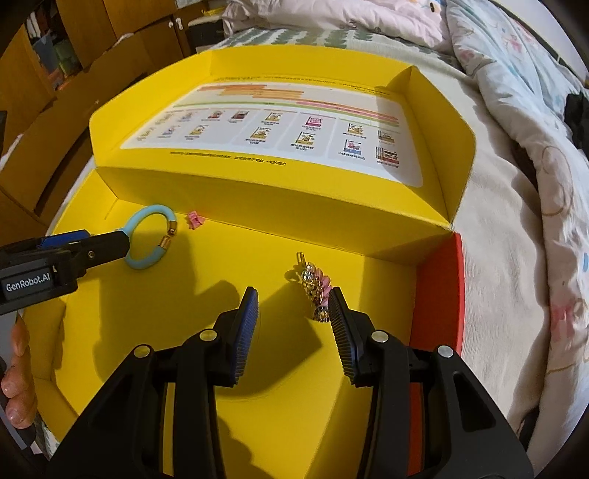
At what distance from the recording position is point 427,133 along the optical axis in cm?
16.4

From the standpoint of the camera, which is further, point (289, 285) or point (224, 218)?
point (224, 218)

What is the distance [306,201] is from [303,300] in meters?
0.06

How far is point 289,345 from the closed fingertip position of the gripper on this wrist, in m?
0.03

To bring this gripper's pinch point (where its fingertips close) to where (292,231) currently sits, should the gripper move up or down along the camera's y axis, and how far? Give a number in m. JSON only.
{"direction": "up", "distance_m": 0.041}

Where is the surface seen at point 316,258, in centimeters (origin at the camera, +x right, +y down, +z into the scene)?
(1.8, 1.5, 16.1)

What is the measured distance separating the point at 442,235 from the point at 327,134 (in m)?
0.11

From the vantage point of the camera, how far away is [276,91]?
0.22 m

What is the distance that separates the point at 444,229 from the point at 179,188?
18.5 centimetres

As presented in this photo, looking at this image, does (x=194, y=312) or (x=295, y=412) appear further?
(x=194, y=312)

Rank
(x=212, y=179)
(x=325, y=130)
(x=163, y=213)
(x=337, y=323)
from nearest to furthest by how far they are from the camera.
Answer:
(x=337, y=323) < (x=212, y=179) < (x=325, y=130) < (x=163, y=213)

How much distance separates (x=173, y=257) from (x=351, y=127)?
0.18m

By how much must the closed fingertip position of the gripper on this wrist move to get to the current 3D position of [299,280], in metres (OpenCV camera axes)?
(0.004, -0.007, 0.024)

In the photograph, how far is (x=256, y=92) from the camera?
22.6cm

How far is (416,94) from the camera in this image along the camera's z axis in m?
0.19

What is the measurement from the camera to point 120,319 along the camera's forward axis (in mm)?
140

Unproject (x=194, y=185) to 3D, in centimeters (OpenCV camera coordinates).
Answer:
(-6.9, -3.7, 15.0)

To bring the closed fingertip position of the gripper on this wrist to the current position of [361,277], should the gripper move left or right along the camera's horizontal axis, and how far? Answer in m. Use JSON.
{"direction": "right", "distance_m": 0.048}

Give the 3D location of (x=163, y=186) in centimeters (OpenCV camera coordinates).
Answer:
(-10.3, -4.1, 16.2)

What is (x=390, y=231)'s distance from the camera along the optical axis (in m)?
0.13

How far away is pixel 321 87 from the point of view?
23.5cm

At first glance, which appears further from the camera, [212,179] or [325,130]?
[325,130]

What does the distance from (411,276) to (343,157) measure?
99mm

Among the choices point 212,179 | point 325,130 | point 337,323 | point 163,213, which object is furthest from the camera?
point 163,213

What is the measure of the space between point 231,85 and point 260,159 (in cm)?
19.8

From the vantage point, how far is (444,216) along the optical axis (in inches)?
4.55

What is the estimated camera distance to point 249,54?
26.5 cm
